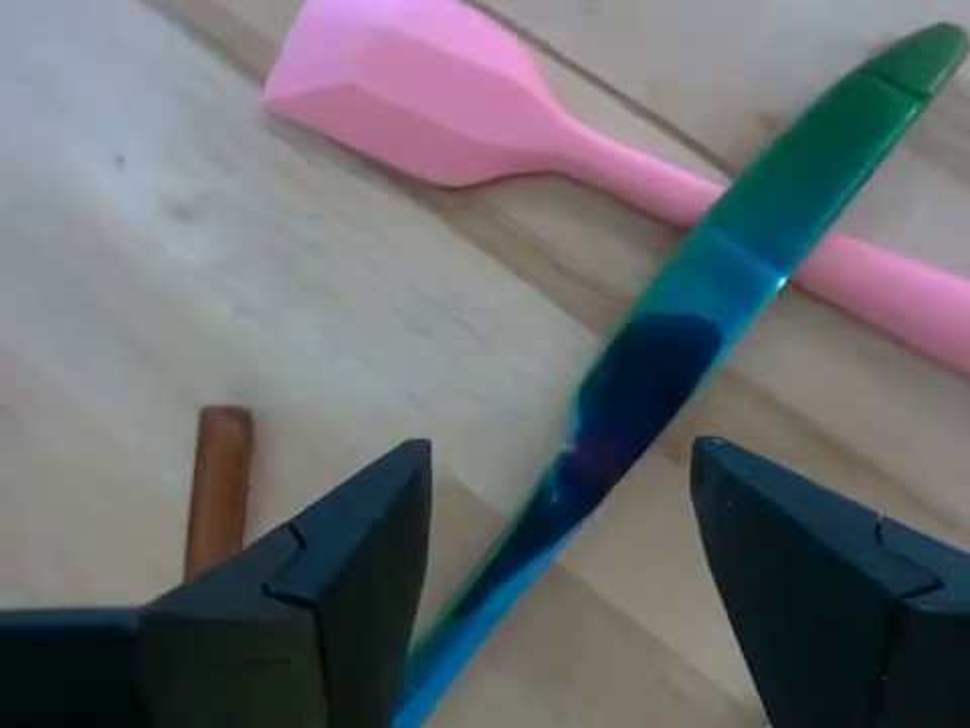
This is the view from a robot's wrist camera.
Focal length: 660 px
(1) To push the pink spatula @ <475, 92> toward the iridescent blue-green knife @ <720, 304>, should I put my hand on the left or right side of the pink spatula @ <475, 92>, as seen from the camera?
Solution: left
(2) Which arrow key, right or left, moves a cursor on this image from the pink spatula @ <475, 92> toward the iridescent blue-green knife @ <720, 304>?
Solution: right
